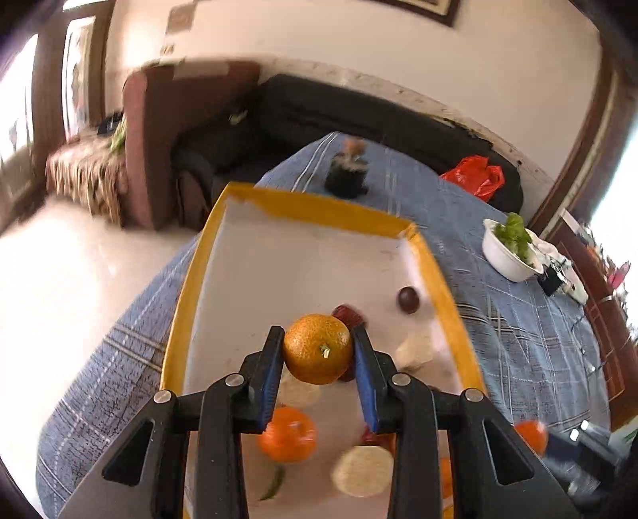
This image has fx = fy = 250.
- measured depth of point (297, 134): 132.2 cm
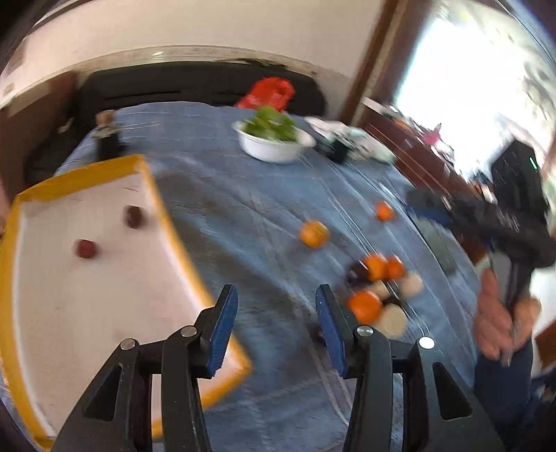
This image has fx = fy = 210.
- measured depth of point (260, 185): 33.2 cm
